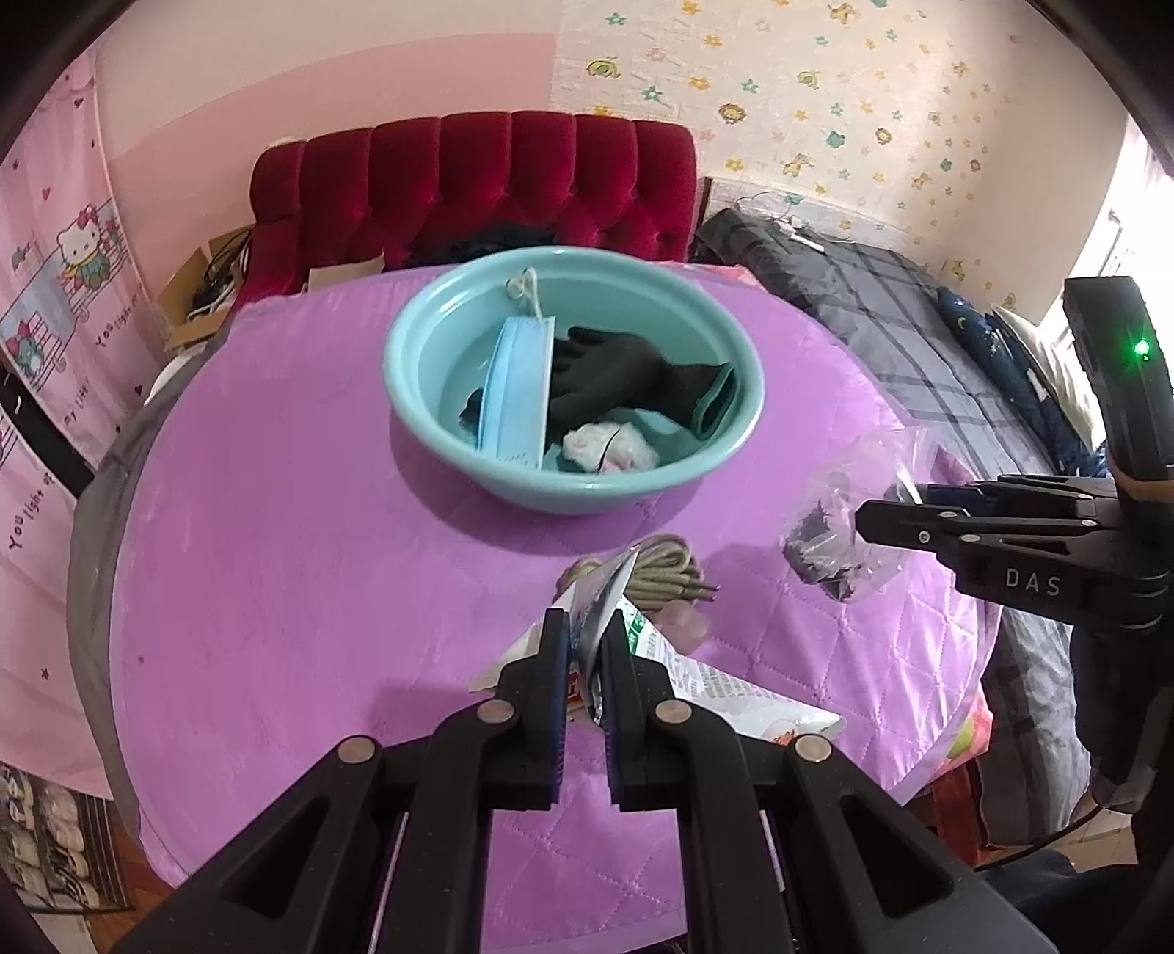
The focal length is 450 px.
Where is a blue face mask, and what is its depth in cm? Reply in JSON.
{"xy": [511, 432], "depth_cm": 31.3}
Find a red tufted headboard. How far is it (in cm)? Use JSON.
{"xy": [397, 190], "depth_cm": 86.9}
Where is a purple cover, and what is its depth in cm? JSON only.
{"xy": [315, 584], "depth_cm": 27.8}
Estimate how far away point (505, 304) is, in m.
0.374
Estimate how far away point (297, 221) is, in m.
0.830
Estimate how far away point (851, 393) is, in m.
0.440
